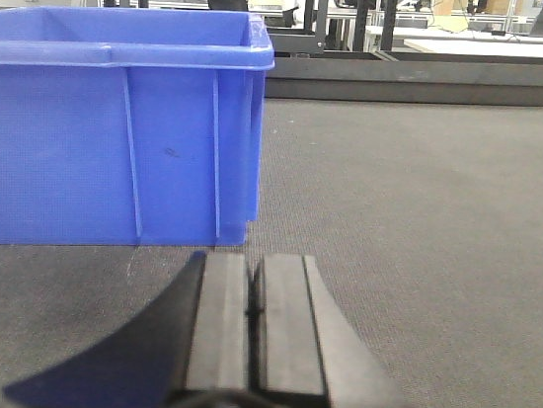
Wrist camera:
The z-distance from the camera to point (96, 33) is 0.724 meters.
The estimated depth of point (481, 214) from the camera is 0.532 meters.
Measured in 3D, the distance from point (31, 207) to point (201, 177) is 0.141 meters.
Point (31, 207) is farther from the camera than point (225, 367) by 0.308 meters.
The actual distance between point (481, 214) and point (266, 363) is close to 0.502 meters.
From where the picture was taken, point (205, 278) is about 0.106 meters away.
